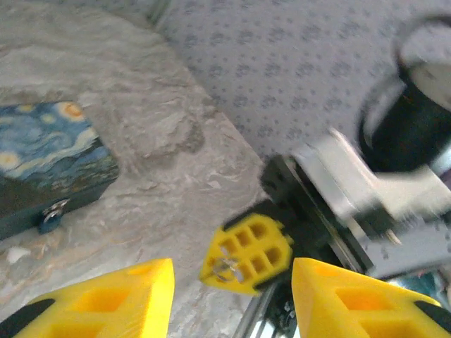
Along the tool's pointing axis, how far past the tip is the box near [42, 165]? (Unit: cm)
Roughly 20.9 centimeters.

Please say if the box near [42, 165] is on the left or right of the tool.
Left.

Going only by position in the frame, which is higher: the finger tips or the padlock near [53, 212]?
The padlock near [53, 212].

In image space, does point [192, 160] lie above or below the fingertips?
Above.

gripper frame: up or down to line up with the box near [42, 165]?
Down.

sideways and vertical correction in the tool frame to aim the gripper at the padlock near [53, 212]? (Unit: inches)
Left by 8.3 inches; down by 4.4 inches.

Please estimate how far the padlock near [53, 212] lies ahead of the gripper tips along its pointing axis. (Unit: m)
Roughly 0.197 meters.

